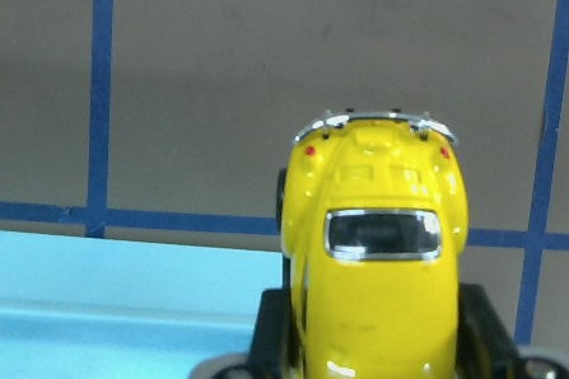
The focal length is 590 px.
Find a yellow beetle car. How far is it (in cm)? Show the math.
Pixel: (376, 248)
Endpoints: (289, 261), (456, 261)
Size in the image = 456 - 289 = 167 px
True size ≈ 4.2 cm
Depth = focal length × true size / size in the image = 590 × 4.2 / 167 = 14.8 cm
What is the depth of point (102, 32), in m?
0.304
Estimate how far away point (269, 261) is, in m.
0.305
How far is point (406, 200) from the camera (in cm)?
14.2
